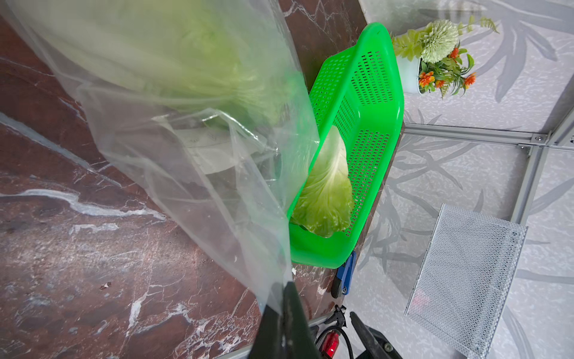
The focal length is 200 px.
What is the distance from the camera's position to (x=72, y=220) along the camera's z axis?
192 mm

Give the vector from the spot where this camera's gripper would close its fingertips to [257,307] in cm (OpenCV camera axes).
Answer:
(-5.9, 20.0, 32.2)

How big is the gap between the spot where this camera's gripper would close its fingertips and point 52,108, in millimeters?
233

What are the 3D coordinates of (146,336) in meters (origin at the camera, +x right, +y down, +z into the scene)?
(-0.187, 0.198, 0.270)

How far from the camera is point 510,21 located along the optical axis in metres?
0.378

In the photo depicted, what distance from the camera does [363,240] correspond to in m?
0.771

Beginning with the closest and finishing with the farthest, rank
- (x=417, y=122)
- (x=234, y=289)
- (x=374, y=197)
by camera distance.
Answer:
(x=234, y=289) → (x=374, y=197) → (x=417, y=122)

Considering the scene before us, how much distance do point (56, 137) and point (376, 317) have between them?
0.931 meters

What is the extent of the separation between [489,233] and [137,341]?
0.879 metres

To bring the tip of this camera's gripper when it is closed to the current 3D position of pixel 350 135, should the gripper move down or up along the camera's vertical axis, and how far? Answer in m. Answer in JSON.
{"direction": "up", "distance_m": 0.150}

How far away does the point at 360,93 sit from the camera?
45.1 centimetres

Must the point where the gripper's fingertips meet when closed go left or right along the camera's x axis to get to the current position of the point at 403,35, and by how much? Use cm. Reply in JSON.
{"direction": "right", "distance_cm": 22.1}

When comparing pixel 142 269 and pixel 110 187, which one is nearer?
pixel 110 187

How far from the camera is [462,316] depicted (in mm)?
591

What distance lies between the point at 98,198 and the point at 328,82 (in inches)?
12.86

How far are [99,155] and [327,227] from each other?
0.934 ft

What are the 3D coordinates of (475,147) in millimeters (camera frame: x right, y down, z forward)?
(658, -99, 694)

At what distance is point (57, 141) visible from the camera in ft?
0.569

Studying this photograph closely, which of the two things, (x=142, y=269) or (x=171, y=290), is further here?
(x=171, y=290)

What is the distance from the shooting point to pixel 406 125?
0.831 m

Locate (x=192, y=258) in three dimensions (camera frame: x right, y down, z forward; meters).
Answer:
(-0.134, 0.108, 0.290)

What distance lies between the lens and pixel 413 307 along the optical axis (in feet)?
1.998

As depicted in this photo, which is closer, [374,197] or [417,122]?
[374,197]

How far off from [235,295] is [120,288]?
184mm

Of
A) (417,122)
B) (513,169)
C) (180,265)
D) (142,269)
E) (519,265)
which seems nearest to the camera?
(142,269)

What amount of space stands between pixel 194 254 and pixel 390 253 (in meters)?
0.733

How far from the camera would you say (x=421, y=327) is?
0.657 metres
